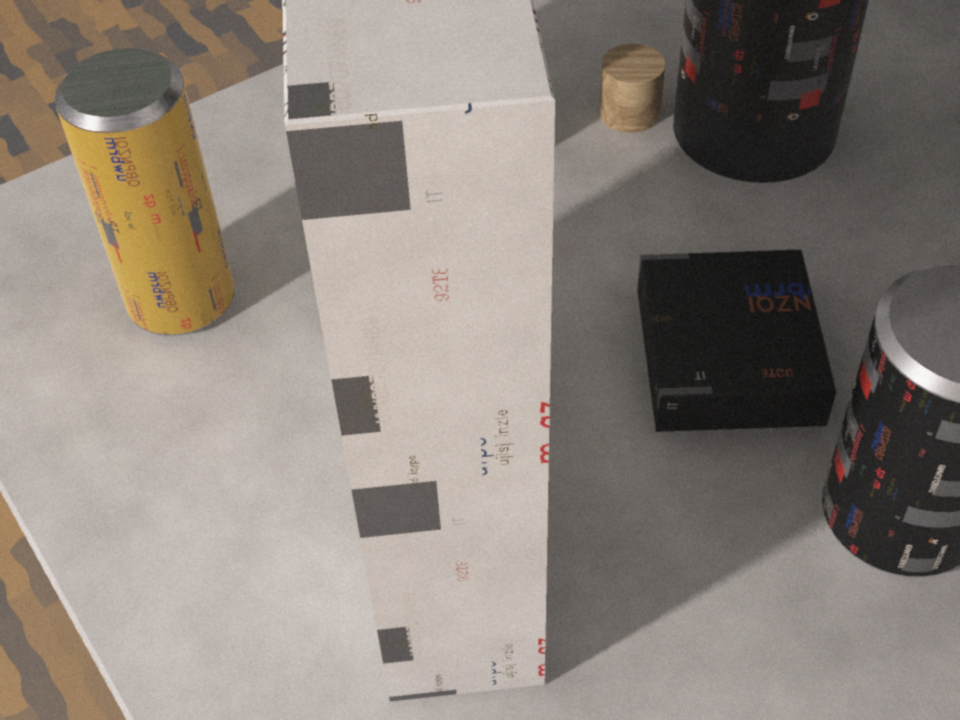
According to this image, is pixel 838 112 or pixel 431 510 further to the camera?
pixel 838 112

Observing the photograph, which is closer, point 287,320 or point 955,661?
point 955,661

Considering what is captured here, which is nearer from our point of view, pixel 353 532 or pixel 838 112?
pixel 353 532

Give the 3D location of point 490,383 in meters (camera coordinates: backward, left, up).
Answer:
(-0.373, -0.003, -0.007)

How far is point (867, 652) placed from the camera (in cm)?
52.4

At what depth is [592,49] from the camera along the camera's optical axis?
77.3 cm

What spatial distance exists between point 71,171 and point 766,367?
0.385 m

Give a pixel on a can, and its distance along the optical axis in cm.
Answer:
(147,188), 56.5 cm

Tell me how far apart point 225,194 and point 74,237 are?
0.262 ft

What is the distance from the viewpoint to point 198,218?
23.41 inches

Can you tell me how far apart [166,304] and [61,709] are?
840 millimetres

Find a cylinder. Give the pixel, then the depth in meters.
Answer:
(631, 87), 0.702 meters

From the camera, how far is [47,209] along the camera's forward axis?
700 mm

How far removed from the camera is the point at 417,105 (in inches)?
11.69

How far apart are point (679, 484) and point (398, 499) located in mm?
200

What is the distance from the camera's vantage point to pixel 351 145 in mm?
302

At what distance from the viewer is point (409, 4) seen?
0.321m

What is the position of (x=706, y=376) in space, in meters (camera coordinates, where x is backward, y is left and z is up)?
(-0.582, -0.099, -0.007)

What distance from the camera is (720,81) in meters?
0.659
